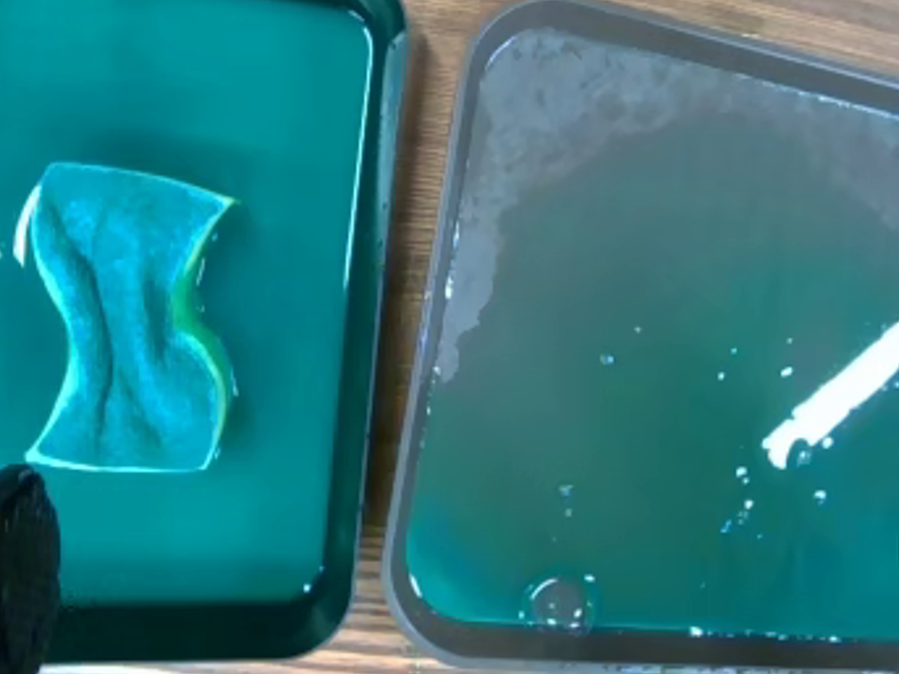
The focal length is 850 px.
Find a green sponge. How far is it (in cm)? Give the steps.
Position in the image: (121, 221)
Endpoints: (130, 471), (133, 174)
Size in pixels = √((133 − 130)² + (471 − 174)²) = 297 px
Real size ≈ 11.0 cm
Distance from the camera = focal length × real size ÷ size in pixels = 850 × 11.0 ÷ 297 = 31.5 cm
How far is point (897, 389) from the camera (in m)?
0.441
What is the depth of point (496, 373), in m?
0.383
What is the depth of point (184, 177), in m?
0.349
